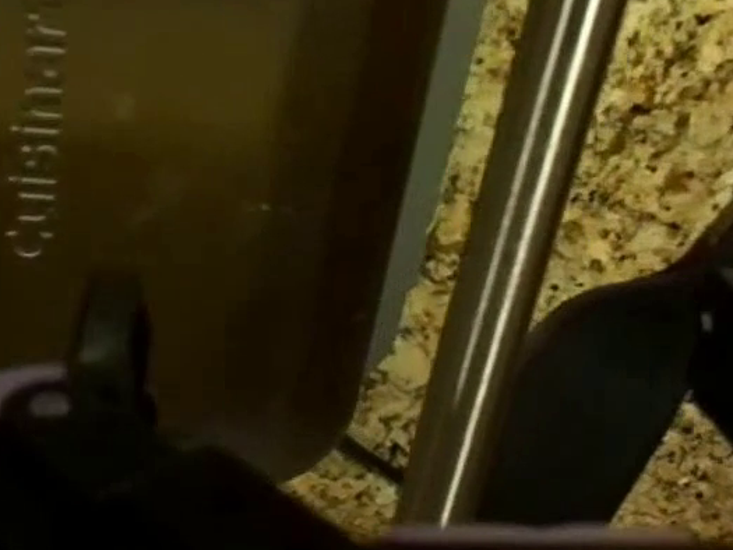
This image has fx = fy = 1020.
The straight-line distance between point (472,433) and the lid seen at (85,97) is 13.1 cm.
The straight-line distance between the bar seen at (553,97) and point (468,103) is 23.1 cm.
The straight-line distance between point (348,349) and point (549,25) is 14.7 cm.
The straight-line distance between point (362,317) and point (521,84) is 12.4 cm.
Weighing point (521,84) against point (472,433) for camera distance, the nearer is point (521,84).
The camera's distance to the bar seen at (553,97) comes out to 22.6 cm.
